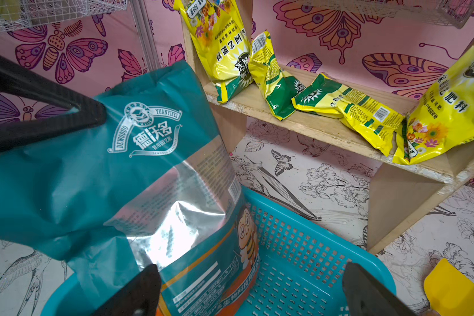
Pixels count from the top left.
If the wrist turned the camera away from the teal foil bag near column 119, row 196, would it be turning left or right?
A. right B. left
A
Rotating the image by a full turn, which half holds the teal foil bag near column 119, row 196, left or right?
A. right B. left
B
